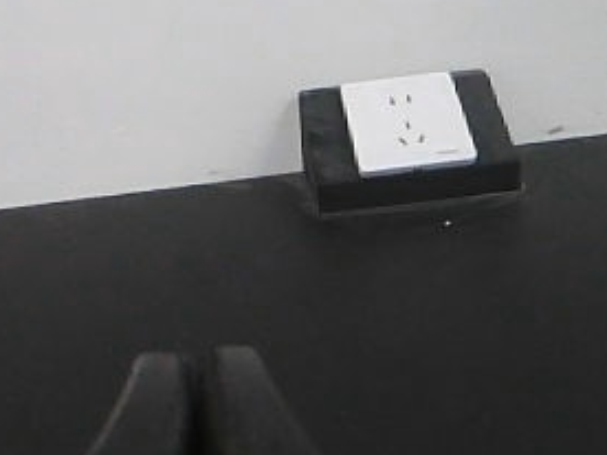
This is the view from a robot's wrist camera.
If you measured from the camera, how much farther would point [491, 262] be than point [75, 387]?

102 millimetres

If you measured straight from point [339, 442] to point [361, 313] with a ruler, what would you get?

128 millimetres

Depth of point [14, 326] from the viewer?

674 millimetres

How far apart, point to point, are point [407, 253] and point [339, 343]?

119 millimetres

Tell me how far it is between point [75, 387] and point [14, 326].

92 millimetres

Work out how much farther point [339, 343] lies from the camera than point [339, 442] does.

84 millimetres

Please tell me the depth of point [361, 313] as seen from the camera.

659 millimetres

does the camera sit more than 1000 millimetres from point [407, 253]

no

